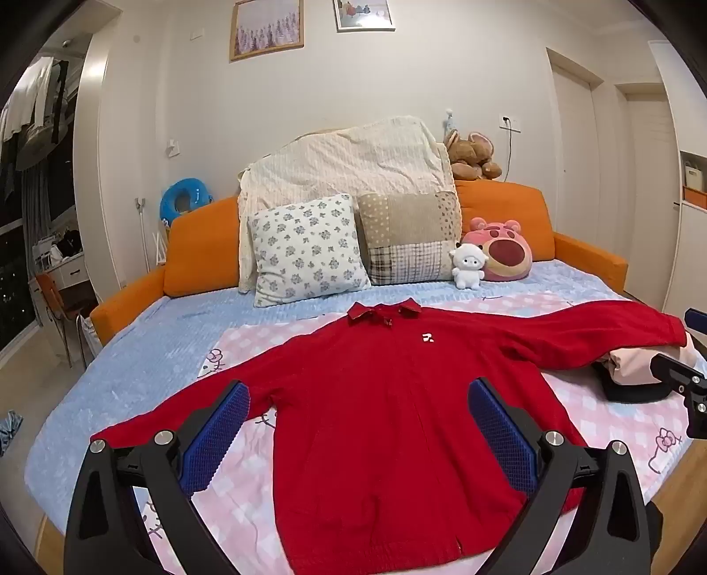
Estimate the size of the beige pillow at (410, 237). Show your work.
Real size ≈ 32.9 cm
Opposite edges: (408, 194), (414, 282)
Size in the image = √((414 − 408)² + (282 − 194)²) = 88 px
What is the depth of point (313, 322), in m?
0.79
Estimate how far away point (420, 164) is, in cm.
111.0
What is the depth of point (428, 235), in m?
0.94
